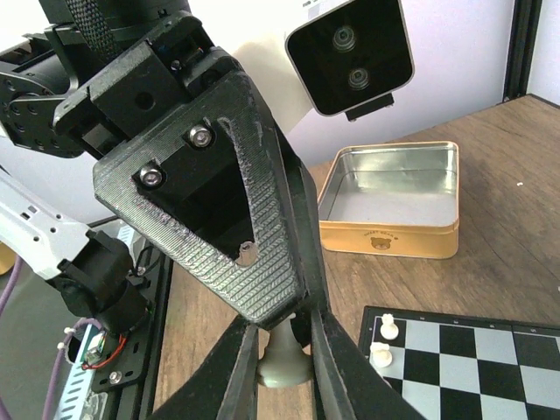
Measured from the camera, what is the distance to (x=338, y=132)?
70.3 cm

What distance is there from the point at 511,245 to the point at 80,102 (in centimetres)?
46.4

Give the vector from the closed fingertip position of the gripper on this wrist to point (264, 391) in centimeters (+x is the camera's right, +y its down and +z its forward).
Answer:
(-1.6, 16.1, 27.0)

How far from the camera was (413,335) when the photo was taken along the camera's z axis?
1.139 feet

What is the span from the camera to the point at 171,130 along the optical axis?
11.6cm

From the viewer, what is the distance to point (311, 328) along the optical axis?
0.09 metres

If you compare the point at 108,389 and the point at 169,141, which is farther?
the point at 108,389

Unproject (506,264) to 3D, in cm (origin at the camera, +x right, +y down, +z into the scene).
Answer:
(26.5, 6.4, 39.3)

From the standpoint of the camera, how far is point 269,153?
102 millimetres

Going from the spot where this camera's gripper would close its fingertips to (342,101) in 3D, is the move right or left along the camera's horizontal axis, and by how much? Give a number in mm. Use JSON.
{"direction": "right", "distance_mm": 27}

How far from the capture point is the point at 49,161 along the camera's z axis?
2.148 ft

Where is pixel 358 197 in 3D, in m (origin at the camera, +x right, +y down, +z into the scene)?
(0.134, -0.021, 0.571)

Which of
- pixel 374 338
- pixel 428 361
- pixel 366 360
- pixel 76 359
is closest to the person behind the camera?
pixel 366 360

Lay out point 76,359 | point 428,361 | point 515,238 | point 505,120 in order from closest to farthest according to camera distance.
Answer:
point 428,361 → point 515,238 → point 76,359 → point 505,120

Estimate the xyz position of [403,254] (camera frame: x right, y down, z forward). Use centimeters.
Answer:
(16.2, 5.7, 44.1)

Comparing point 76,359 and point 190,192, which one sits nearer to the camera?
point 190,192

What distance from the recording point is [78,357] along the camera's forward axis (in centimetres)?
47.6

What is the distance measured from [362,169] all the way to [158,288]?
0.39 meters

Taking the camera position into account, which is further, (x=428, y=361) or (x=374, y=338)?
(x=374, y=338)

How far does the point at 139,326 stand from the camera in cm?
47.2

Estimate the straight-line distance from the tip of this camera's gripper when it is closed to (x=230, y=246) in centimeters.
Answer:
5.3

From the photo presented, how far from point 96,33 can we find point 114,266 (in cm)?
34.7

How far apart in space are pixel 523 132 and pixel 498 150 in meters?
0.06

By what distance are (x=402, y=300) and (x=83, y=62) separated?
0.38m

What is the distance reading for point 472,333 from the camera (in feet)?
1.09

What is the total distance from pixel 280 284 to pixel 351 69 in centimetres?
9.8

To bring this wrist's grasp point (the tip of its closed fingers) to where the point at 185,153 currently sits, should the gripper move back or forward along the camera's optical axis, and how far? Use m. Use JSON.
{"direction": "forward", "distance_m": 0.019}
